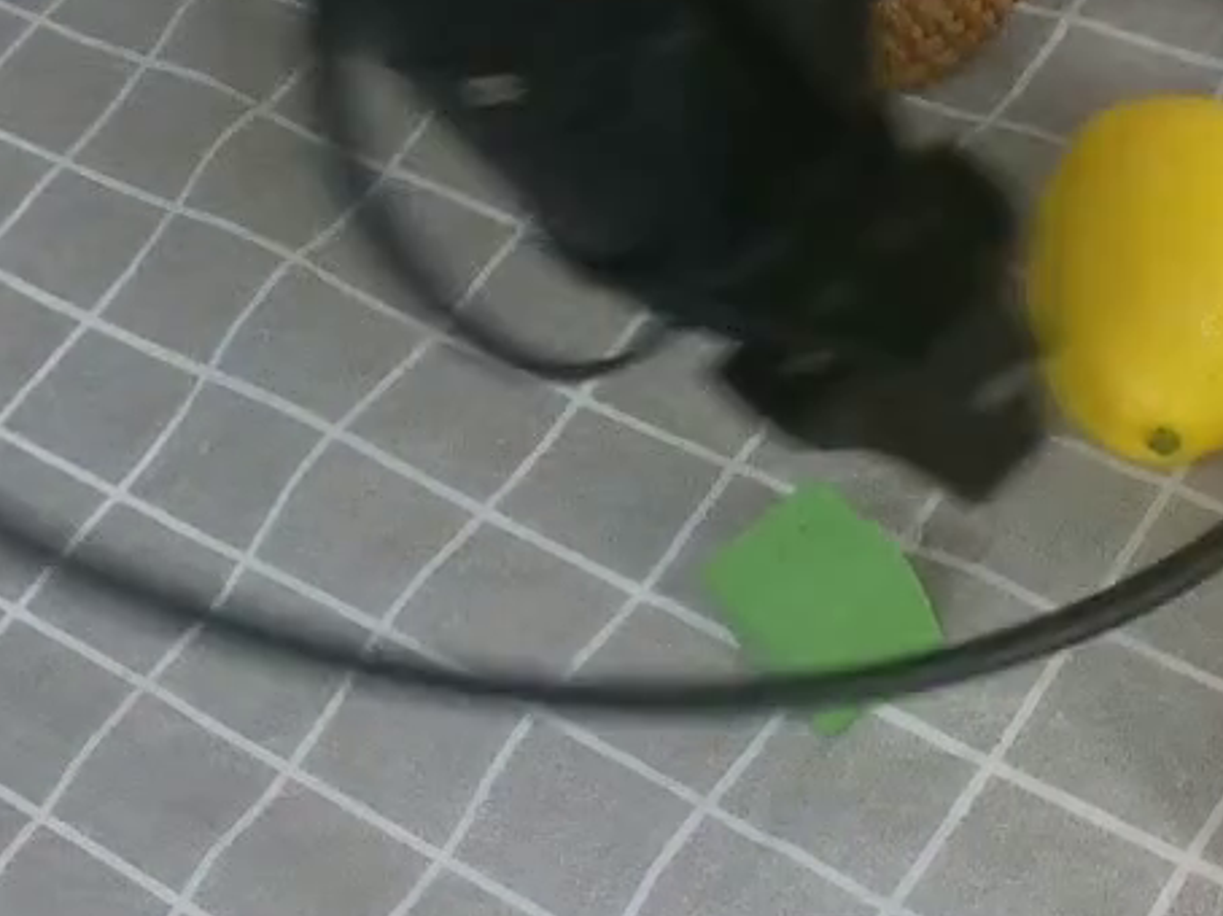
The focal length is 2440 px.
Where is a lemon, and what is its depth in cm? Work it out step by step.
Location: (1181, 251)
Edges: (1139, 103), (1217, 447)
Span in pixels = sqrt((1217 - 1139)**2 + (447 - 103)**2) = 353 px
Physical span ~ 7.8 cm
Distance from the camera = focal length * physical span / span in pixels = 2440 * 7.8 / 353 = 53.9 cm
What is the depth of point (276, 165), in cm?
68.3
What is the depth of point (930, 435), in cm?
38.8
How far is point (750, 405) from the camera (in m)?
0.39
